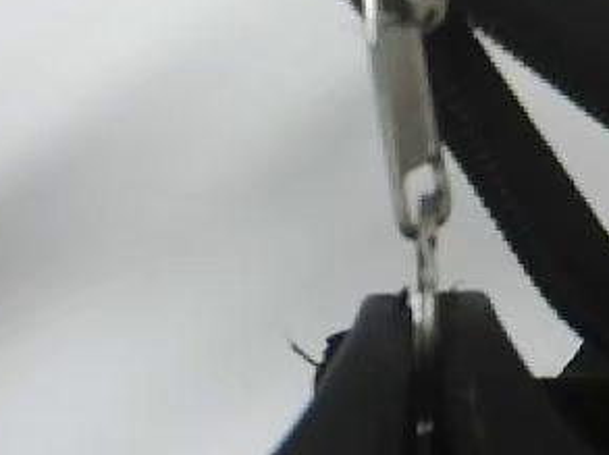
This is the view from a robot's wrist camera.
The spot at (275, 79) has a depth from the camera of four hundred millimetres.
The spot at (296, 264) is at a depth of three hundred sixty-nine millimetres.
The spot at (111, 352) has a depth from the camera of three hundred eighty-nine millimetres.
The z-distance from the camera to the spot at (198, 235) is three hundred ninety millimetres.
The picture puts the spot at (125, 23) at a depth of four hundred forty millimetres.
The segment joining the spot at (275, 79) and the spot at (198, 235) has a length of sixty-seven millimetres.
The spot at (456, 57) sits one hundred eighteen millimetres from the camera.
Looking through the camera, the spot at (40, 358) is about four hundred millimetres away.
